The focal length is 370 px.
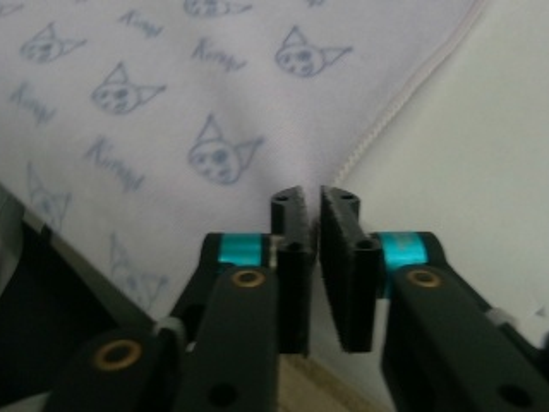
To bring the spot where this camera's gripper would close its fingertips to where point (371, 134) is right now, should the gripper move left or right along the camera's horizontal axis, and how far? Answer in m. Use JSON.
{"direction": "right", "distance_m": 0.025}

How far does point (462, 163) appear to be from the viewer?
14.5cm

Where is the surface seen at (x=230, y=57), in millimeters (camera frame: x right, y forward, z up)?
(-18, 153, 61)

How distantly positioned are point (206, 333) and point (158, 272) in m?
0.079

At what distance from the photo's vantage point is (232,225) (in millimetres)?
122

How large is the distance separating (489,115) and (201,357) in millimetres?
150

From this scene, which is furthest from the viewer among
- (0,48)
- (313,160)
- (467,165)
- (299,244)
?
(0,48)

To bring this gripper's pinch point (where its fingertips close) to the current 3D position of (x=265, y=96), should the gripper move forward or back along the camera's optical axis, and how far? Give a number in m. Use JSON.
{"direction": "forward", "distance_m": 0.026}

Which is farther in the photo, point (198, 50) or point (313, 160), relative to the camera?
point (198, 50)

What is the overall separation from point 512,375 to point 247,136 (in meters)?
0.103

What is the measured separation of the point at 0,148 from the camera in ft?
0.496

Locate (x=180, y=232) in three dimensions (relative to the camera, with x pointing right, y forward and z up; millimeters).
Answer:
(-31, 123, -9)

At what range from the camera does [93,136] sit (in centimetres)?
13.9

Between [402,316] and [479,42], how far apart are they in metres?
0.150

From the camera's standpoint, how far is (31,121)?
148 mm

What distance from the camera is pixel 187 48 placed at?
0.528 feet

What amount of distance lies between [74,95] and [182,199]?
0.070 metres

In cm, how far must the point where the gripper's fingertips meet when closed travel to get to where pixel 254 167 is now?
2.7

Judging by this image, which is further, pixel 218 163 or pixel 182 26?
pixel 182 26

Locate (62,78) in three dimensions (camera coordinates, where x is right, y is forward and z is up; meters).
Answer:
(-0.090, 0.156, 0.054)

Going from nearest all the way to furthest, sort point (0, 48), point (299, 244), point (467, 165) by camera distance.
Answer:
point (299, 244), point (467, 165), point (0, 48)

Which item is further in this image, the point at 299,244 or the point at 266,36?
the point at 266,36

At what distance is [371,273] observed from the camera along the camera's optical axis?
0.244 feet

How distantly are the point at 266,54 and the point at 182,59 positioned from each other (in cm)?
3.6

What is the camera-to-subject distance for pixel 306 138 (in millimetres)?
127

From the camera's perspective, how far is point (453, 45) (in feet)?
0.515

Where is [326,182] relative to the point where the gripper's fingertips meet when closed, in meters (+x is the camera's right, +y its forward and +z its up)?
(0.009, 0.007, 0.014)
